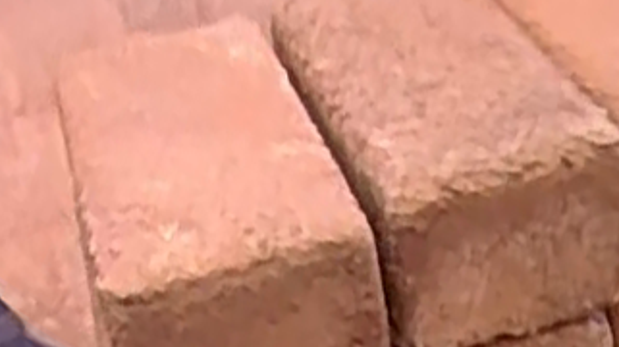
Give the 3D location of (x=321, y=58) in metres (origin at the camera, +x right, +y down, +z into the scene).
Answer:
(0.005, -0.052, 0.600)

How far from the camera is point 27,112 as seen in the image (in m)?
1.17

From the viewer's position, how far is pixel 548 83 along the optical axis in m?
0.55

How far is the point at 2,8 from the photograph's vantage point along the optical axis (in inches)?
53.69

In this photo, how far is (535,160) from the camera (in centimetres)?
50.4

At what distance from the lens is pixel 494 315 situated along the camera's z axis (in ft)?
1.74

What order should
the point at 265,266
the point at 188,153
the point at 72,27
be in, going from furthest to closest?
1. the point at 72,27
2. the point at 188,153
3. the point at 265,266

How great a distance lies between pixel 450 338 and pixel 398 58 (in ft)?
0.43

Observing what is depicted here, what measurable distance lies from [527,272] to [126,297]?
0.16m

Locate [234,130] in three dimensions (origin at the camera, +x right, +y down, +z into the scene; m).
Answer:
(-0.031, -0.018, 0.553)

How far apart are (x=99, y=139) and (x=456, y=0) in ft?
0.59

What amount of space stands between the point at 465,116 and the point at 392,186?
0.162ft

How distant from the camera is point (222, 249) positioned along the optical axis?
0.48m

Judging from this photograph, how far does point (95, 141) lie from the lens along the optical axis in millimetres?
570

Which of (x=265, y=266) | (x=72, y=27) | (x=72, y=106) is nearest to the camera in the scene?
(x=265, y=266)

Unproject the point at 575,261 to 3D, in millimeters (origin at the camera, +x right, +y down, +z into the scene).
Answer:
(105, 35, 524)

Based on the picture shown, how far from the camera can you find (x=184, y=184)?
517 mm

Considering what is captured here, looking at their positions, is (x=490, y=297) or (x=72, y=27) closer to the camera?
(x=490, y=297)

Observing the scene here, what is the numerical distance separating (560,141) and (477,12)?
0.13m

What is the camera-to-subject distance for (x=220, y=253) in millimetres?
477

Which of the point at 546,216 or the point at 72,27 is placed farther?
the point at 72,27

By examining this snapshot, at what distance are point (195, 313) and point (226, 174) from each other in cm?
6.5
